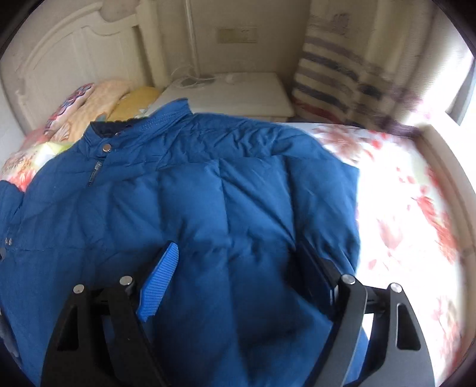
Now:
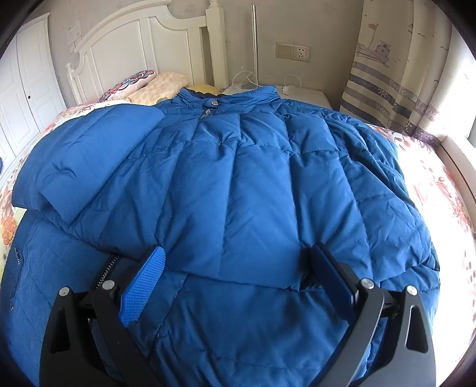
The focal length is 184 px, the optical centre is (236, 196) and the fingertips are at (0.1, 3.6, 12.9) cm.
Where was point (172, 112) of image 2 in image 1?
[70, 170]
